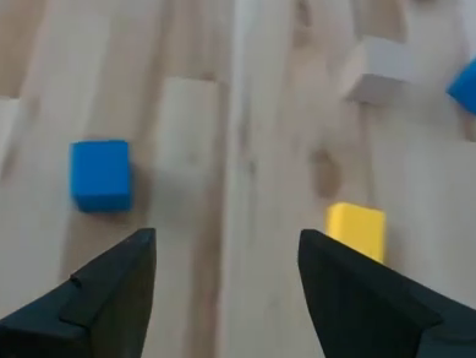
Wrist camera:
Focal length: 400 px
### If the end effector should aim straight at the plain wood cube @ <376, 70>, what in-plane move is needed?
101 mm to the right and 36 mm up, then it's aligned.

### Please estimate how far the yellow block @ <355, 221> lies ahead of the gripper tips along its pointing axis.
About 108 mm.

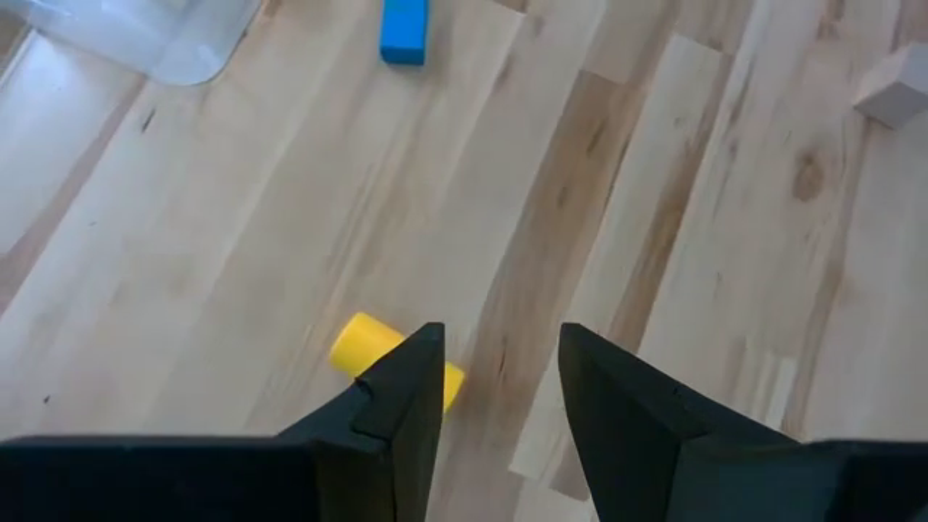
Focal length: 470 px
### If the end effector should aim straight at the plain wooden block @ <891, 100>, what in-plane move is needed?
242 mm to the right and 53 mm up, then it's aligned.

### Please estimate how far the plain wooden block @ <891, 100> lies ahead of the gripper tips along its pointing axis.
About 199 mm.

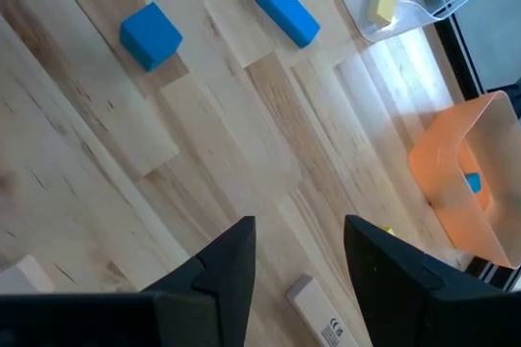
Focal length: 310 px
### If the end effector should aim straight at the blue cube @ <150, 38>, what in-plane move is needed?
97 mm to the left and 68 mm up, then it's aligned.

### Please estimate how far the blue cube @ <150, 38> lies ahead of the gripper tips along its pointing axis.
About 141 mm.

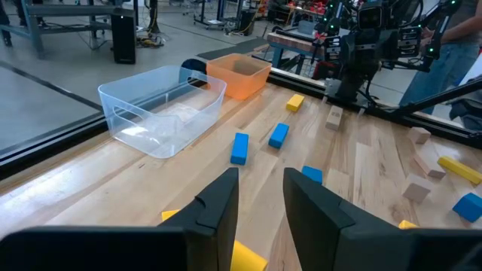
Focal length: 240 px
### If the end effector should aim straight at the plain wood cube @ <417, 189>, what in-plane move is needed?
272 mm to the right and 157 mm down, then it's aligned.

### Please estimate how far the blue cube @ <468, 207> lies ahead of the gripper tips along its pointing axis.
About 225 mm.

